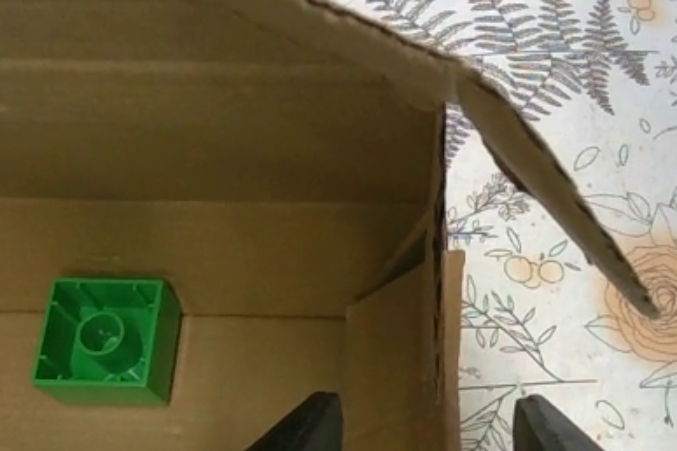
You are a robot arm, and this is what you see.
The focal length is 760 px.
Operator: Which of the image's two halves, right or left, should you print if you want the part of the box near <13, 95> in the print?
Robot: Left.
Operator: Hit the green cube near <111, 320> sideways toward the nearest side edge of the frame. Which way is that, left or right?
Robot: Left.
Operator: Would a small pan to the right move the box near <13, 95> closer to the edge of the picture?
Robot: Yes.
